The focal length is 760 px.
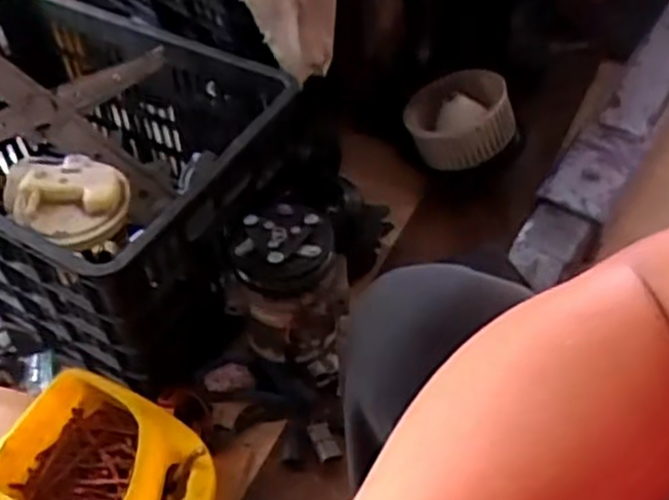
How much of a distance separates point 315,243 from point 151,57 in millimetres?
312

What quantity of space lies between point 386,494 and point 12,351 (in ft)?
2.583

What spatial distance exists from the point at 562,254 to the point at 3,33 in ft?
2.653

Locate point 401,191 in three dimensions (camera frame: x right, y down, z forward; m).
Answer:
(0.095, -0.085, 1.099)

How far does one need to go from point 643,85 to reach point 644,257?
96.6cm

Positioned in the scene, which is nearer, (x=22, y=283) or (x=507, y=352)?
(x=507, y=352)

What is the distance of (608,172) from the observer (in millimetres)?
1064

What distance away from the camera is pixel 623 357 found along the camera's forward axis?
0.293 meters

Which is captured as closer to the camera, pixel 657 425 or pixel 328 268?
pixel 657 425

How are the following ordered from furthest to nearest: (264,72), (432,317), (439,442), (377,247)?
(377,247) → (264,72) → (432,317) → (439,442)

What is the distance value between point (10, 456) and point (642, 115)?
96.5 centimetres

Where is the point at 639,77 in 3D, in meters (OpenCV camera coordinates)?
(0.467, -0.266, 1.207)

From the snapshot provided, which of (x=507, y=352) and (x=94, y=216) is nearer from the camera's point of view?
(x=507, y=352)

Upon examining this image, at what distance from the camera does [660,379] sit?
295 mm

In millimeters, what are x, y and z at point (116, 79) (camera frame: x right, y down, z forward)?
(-257, -201, 879)

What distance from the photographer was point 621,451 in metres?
0.286

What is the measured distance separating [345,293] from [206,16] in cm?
44.7

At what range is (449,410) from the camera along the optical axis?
11.59 inches

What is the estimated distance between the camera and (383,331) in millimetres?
412

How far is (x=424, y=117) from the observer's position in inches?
45.48

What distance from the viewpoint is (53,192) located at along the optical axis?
777 millimetres

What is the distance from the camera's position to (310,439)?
0.877 metres

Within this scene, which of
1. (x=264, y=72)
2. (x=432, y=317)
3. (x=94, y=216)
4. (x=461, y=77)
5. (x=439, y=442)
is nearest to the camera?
(x=439, y=442)
